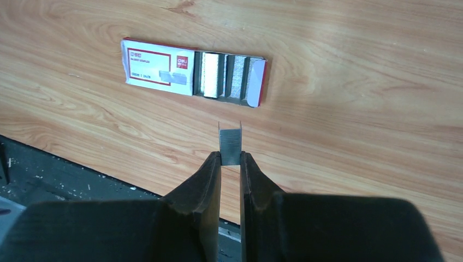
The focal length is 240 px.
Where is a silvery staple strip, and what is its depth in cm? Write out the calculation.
Position in the image: (230, 136)
Edges: (230, 129), (230, 165)
Apparent span = 165 − 129 = 36 px
Real span ≈ 2.1 cm
Depth = focal length × real span / apparent span = 240 × 2.1 / 36 = 14.0 cm
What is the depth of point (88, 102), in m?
0.253
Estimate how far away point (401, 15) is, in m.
0.150
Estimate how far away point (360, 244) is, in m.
0.030
